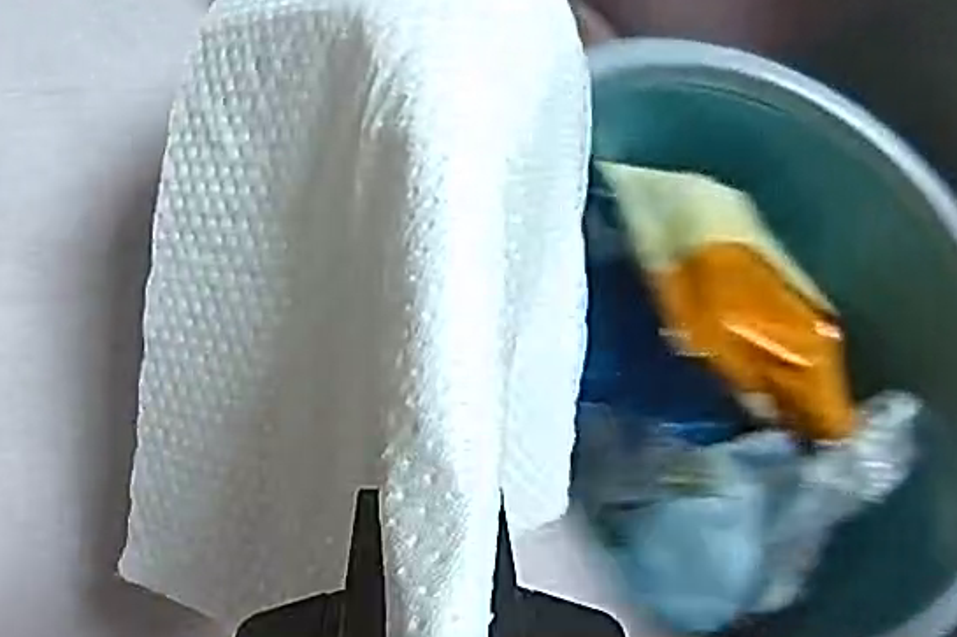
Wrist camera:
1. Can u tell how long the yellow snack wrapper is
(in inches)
Around 5.4 inches long.
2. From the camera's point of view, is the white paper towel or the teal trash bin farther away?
The more distant is the teal trash bin.
